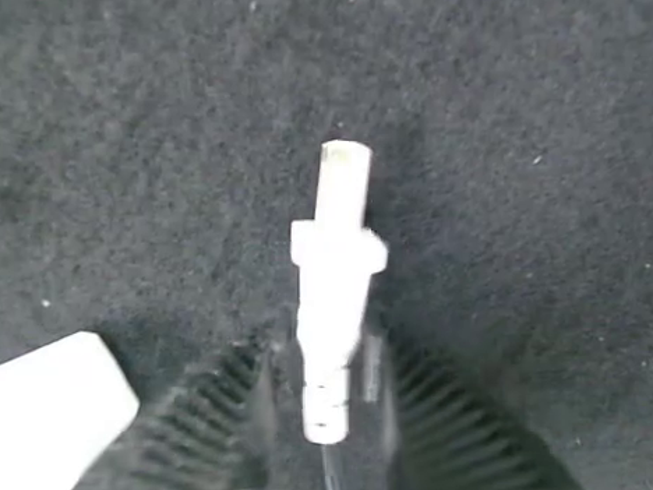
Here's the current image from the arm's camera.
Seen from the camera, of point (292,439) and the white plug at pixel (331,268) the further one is point (292,439).
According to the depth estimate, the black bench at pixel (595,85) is 0.108 m from the camera.
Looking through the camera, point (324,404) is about 0.125 m away.
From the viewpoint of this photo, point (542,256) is 0.120 m away.
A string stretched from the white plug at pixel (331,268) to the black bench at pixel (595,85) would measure 0.056 m.
